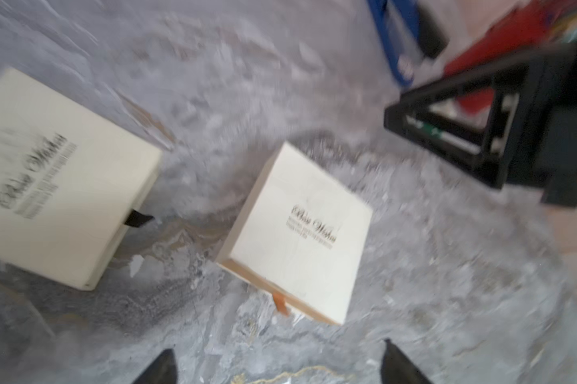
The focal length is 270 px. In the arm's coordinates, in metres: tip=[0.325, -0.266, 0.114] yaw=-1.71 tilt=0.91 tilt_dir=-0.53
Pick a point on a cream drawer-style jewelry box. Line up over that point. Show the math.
Cream drawer-style jewelry box: pixel (292, 246)
Spot straight below the gripper: (215, 335)
Error right in the image ≈ 0.036 m
Error up in the image ≈ 0.051 m
Image right, in the arm's axes = (cos(yaw), sin(yaw)) = (cos(-1.71), sin(-1.71)) = (-0.139, -0.990)
Image up, in the arm's axes = (-sin(yaw), cos(yaw)) = (0.990, -0.139)
Move = error right × image right + error up × image up = 0.036 × (-0.139, -0.990) + 0.051 × (0.990, -0.139) = (0.045, -0.043) m
Goal = tip + move = (0.325, -0.266) + (0.045, -0.043) = (0.370, -0.309) m
Distance to move = √(0.045² + (-0.043)²) = 0.062 m
Lined up before the move (within 0.02 m)? 0.062 ≥ 0.02, so no
